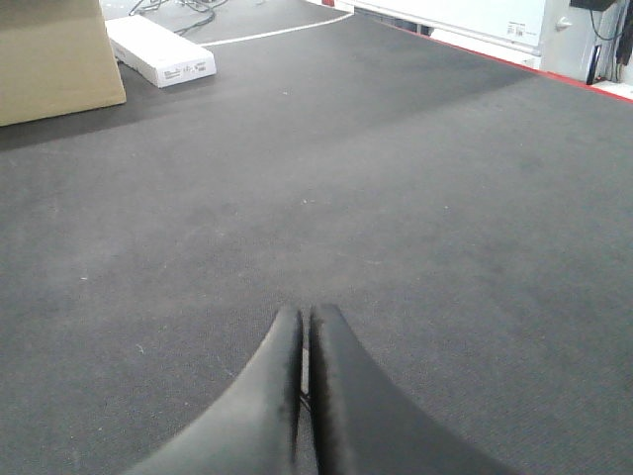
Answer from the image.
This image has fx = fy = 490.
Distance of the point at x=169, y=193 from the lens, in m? 0.684 metres
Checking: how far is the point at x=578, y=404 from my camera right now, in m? 0.379 metres
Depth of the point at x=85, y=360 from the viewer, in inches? 17.5 inches
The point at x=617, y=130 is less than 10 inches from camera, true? No
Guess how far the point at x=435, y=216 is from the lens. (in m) 0.596 metres
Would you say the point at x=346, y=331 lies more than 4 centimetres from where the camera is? Yes
